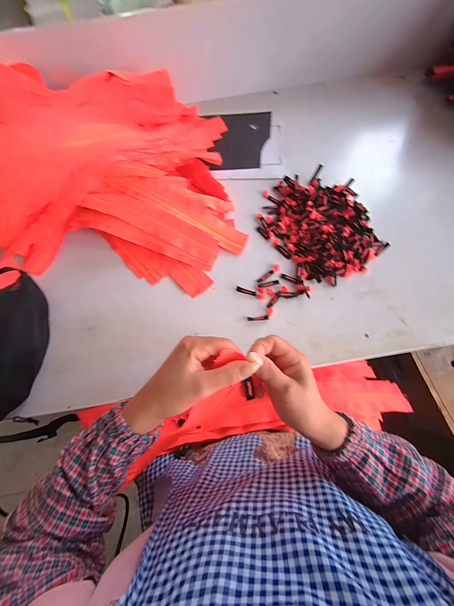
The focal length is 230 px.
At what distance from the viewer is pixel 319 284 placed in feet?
1.655

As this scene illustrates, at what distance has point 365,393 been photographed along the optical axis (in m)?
0.474

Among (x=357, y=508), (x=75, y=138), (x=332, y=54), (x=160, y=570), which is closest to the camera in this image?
(x=160, y=570)

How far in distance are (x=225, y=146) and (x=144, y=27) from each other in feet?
1.389

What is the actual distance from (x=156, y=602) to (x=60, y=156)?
74.5 cm

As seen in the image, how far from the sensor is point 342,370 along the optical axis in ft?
1.574

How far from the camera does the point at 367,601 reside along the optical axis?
6.08 inches

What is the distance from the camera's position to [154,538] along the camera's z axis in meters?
0.242

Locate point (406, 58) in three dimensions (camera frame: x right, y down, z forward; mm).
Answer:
(583, -795, 733)

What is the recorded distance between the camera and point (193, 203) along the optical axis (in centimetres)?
53.2

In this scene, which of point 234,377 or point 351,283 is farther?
point 351,283

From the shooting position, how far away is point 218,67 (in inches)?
29.71

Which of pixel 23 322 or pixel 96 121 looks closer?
pixel 23 322

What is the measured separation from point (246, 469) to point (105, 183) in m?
0.650

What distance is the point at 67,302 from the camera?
503mm

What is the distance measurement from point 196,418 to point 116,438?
23.7 centimetres

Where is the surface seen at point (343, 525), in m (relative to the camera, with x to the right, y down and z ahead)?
(0.109, 0.208, 0.211)

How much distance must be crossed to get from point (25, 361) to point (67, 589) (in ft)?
1.224

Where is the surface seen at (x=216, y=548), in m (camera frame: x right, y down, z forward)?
(-0.009, 0.218, 0.200)

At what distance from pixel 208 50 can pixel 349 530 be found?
1.154m

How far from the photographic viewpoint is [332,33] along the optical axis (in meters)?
0.683

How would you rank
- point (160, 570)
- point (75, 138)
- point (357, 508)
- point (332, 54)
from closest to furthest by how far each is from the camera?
point (160, 570) < point (357, 508) < point (75, 138) < point (332, 54)

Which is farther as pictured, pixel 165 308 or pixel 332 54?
pixel 332 54
